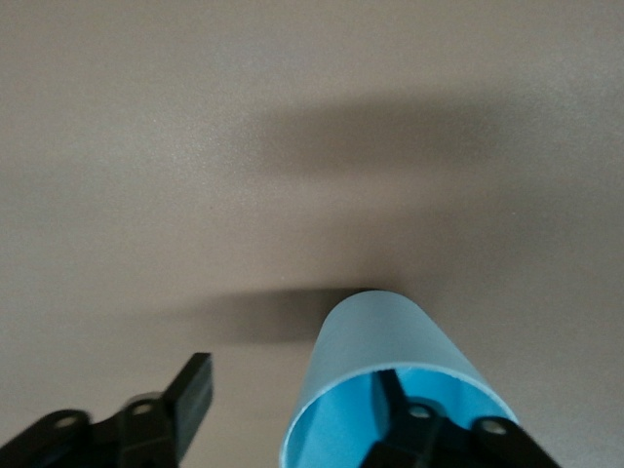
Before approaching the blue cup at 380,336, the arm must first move 3.2 centimeters right and 3.3 centimeters up.
